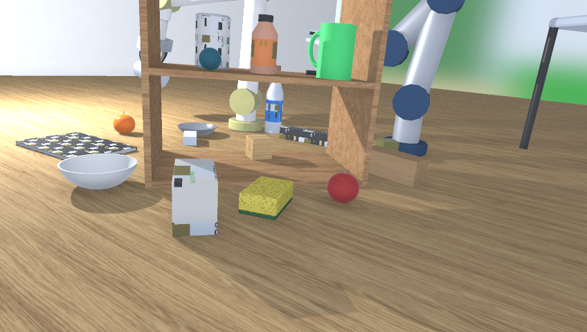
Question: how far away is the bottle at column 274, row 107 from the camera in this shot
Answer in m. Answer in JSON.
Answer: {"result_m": 1.302}

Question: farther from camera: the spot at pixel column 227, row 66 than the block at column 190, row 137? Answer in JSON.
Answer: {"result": false}

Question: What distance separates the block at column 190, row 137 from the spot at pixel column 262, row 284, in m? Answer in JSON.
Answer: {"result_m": 0.701}

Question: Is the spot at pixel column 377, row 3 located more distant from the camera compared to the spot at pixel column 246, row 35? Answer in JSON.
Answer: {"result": false}

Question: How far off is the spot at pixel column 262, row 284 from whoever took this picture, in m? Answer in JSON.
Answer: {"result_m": 0.456}

